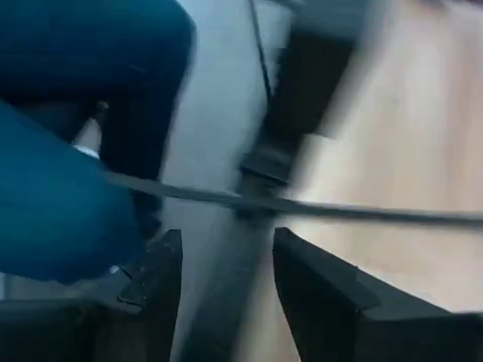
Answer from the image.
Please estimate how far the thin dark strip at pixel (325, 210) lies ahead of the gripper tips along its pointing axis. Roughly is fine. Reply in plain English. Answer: 0.01 meters forward.
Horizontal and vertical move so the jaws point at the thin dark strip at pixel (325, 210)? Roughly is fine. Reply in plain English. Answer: 0.04 meters to the right and 0.01 meters up in the gripper frame.
